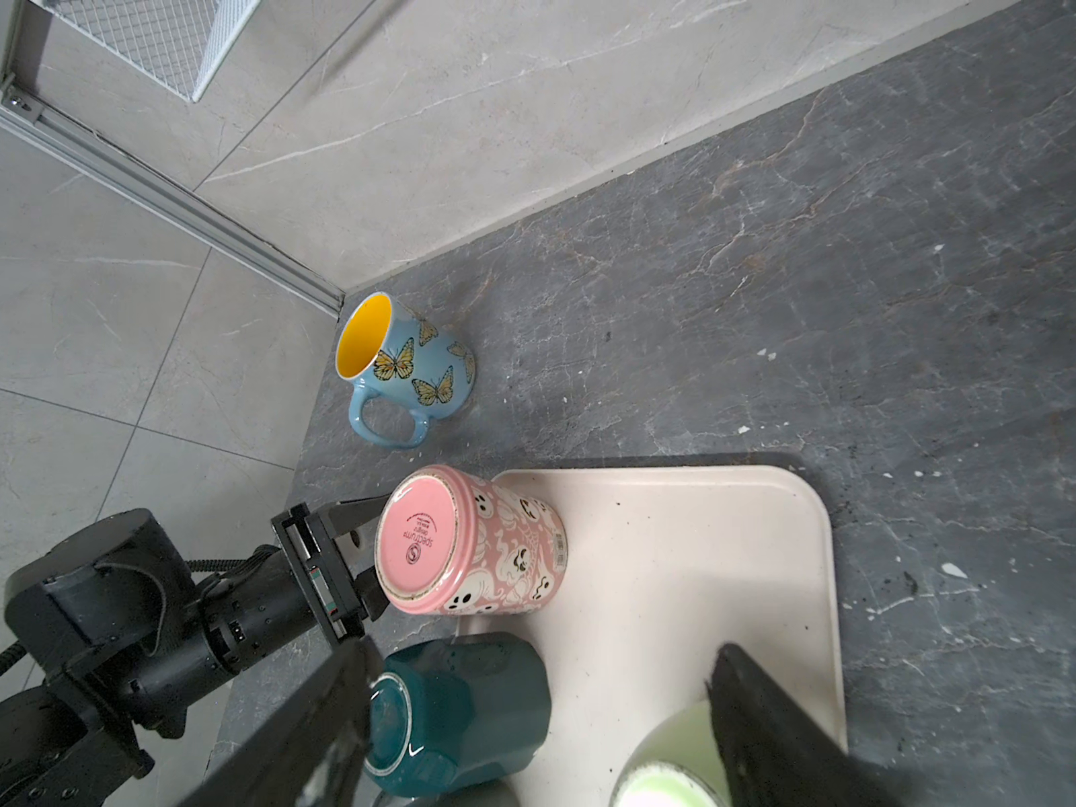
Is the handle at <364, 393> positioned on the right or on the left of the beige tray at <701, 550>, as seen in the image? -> left
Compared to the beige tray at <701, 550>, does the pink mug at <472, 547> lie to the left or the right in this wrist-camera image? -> left
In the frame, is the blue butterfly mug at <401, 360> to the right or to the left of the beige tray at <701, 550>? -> left
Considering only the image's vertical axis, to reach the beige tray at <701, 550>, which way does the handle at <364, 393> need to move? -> down
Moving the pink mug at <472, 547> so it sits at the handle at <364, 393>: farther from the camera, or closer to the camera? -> farther
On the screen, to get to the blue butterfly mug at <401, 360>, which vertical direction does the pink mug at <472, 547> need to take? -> up
